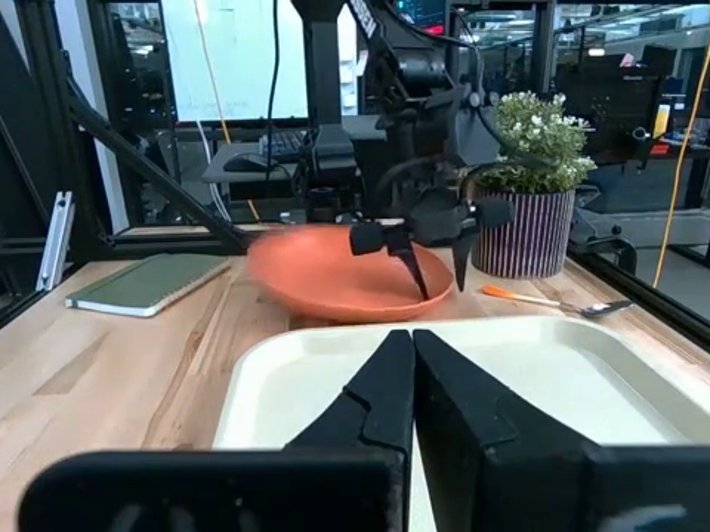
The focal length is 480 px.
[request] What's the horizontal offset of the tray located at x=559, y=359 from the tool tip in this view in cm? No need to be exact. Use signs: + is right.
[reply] 18
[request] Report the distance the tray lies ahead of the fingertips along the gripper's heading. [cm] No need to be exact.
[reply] 32
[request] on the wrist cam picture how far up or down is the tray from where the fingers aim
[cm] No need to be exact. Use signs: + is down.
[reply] 20
